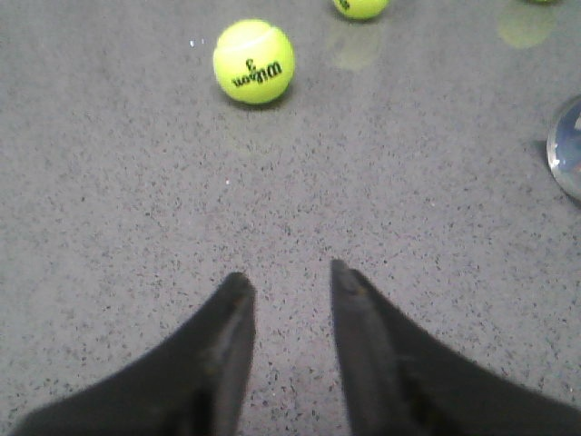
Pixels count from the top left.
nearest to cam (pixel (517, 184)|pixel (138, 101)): pixel (517, 184)
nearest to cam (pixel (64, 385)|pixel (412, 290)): pixel (64, 385)
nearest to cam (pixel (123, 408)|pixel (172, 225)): pixel (123, 408)
